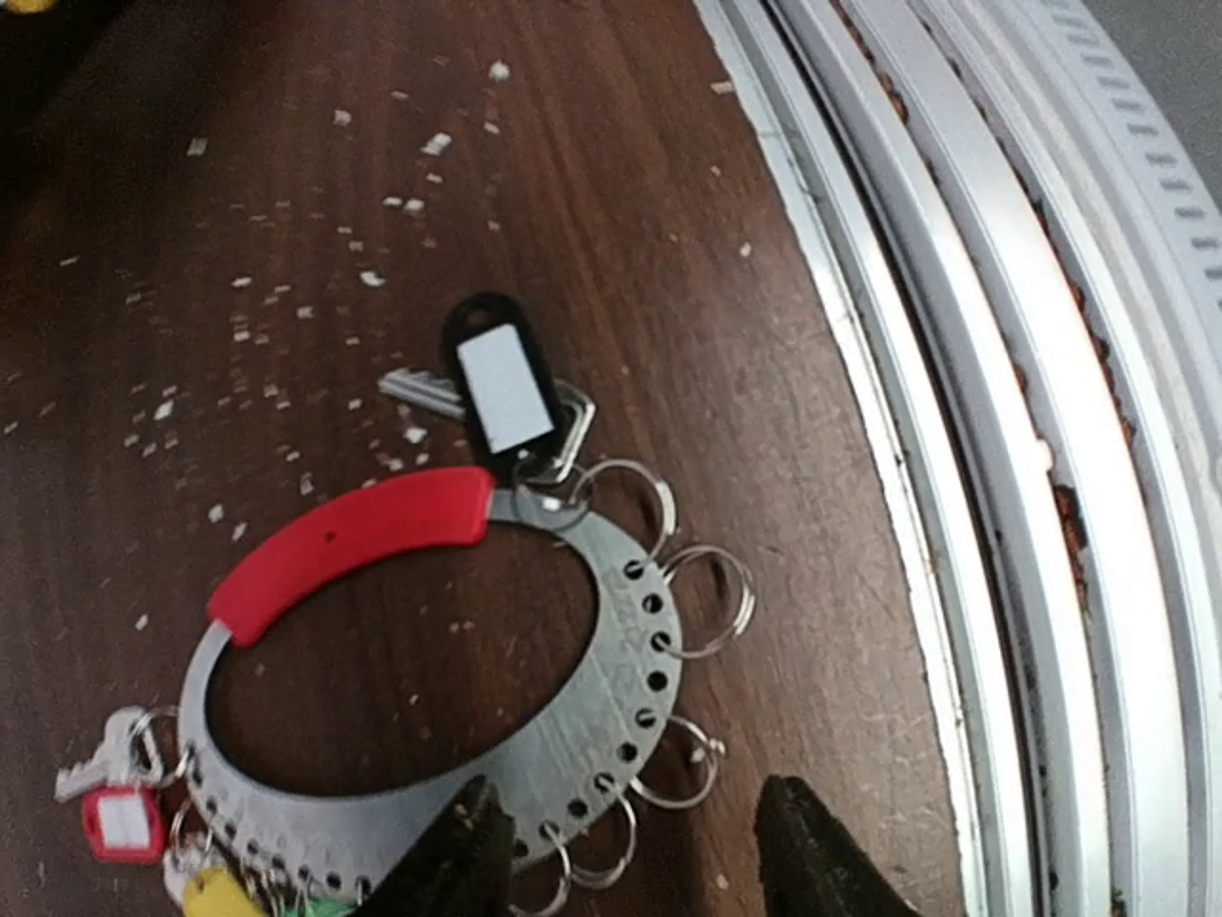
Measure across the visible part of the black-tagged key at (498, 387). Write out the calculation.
Real size ≈ 2.1 cm
Endpoints: (462, 398), (550, 372)
Size in the image = √((550 − 462)² + (398 − 372)²) = 92 px
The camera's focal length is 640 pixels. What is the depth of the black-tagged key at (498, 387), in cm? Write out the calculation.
Depth = focal length × real size / size in the image = 640 × 2.1 / 92 = 14.6 cm
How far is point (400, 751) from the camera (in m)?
0.132
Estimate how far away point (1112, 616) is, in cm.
12.7
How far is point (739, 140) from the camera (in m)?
0.158
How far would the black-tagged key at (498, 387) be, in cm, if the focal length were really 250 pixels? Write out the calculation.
Depth = focal length × real size / size in the image = 250 × 2.1 / 92 = 5.7 cm
